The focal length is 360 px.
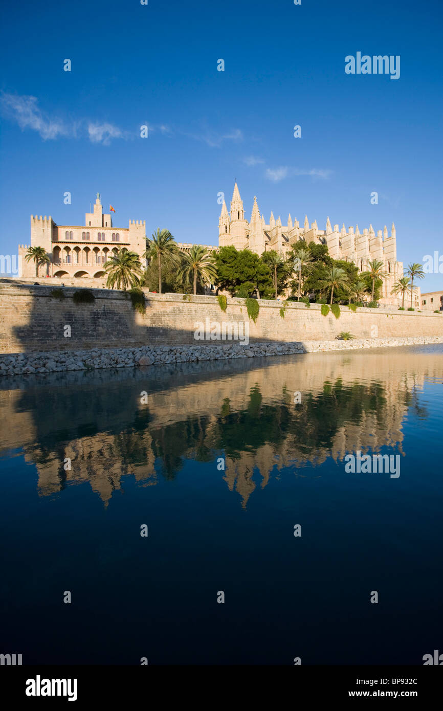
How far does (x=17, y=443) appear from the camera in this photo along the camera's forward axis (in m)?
8.72

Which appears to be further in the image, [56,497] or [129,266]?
[129,266]

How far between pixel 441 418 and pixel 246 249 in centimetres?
4201

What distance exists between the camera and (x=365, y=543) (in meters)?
4.57

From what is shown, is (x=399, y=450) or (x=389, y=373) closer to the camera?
(x=399, y=450)

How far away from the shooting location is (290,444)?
8.25m

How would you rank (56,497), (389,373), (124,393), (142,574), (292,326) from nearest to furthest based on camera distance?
(142,574), (56,497), (124,393), (389,373), (292,326)

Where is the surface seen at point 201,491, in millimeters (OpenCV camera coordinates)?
(-332, 2298, 6125)

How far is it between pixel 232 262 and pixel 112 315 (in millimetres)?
23624

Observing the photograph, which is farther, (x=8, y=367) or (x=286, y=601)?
(x=8, y=367)

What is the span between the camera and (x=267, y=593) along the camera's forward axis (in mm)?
3740

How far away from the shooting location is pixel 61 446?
332 inches

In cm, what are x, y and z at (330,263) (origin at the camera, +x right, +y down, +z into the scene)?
(1610, -1360, 5381)

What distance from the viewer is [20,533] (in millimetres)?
4938

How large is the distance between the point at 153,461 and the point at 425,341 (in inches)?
1971

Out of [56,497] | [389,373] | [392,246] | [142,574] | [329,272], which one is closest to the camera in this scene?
[142,574]

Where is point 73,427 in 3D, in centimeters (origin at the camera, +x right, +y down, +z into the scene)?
(-413, 201, 1016)

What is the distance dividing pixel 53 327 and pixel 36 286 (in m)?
2.92

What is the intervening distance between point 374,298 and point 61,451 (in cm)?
6445

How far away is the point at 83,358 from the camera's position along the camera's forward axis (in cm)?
2445

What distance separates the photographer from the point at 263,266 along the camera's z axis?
48.0m

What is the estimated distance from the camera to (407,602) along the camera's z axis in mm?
3594
